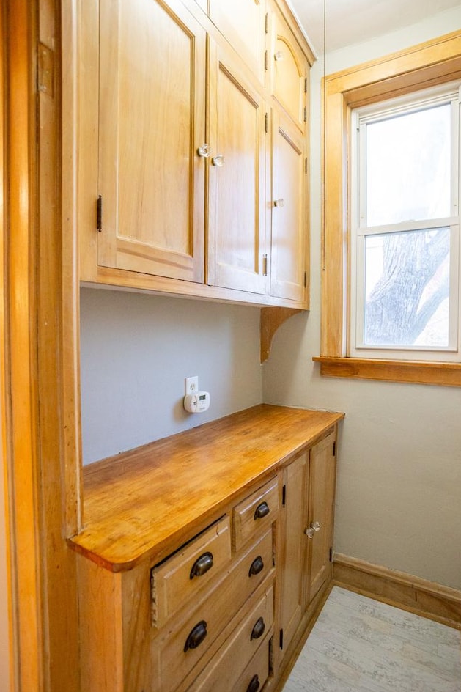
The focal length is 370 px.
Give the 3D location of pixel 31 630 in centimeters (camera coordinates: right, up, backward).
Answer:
(-38, -54, -70)

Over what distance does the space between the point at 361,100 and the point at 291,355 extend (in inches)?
52.0

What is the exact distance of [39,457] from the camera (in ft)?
2.23

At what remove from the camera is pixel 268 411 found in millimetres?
1859

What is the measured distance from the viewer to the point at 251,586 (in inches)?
41.7

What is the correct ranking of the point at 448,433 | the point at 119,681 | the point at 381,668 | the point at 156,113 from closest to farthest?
1. the point at 119,681
2. the point at 156,113
3. the point at 381,668
4. the point at 448,433

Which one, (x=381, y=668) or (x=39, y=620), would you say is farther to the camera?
(x=381, y=668)

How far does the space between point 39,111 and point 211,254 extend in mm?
568

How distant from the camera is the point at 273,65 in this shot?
4.86 feet

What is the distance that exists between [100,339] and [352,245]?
1.37 metres

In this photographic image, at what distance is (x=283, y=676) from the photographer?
1.31m

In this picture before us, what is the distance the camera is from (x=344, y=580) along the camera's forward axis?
183 centimetres

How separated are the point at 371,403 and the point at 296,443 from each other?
0.63 metres

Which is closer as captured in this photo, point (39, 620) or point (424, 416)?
point (39, 620)

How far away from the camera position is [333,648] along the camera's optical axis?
4.79 ft

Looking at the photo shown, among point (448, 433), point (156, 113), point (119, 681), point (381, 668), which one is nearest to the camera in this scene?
point (119, 681)

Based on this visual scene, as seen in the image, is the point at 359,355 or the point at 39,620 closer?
the point at 39,620

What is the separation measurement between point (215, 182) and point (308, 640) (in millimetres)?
1784

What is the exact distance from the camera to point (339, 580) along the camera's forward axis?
1.84 metres

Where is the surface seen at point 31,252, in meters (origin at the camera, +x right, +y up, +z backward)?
(-0.36, 0.17, -0.67)

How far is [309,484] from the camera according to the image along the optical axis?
1490 mm

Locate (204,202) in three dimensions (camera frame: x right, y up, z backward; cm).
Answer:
(-8, 42, -109)

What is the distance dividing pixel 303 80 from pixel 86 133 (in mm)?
1493
